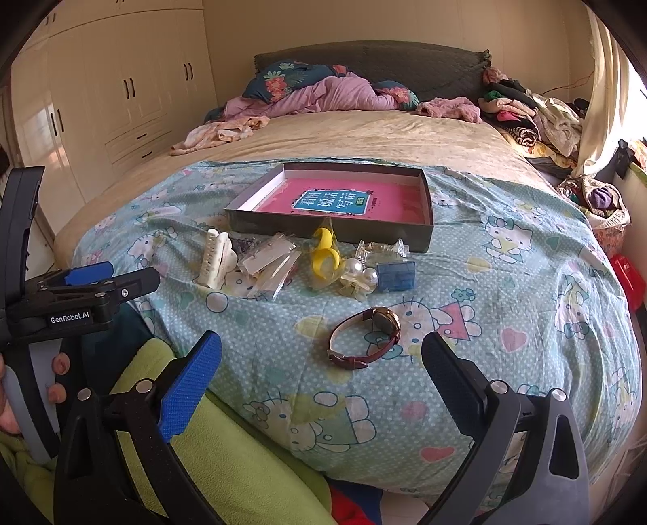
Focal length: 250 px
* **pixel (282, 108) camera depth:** 55 inches
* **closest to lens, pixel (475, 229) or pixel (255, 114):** pixel (475, 229)
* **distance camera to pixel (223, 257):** 12 inches
